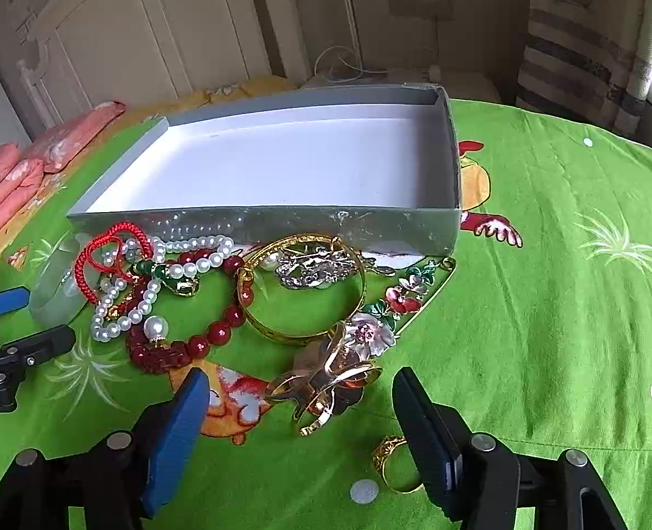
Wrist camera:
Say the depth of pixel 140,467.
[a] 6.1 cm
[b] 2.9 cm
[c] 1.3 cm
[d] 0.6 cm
[a]
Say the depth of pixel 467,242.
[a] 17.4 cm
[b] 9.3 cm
[a]
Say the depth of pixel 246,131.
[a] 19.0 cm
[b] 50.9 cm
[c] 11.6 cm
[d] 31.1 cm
[d]
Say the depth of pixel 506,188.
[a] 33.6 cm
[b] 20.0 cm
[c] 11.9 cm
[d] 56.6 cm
[b]
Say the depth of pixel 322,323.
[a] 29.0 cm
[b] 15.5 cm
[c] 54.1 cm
[b]
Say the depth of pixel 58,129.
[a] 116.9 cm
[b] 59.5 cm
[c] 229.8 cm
[a]
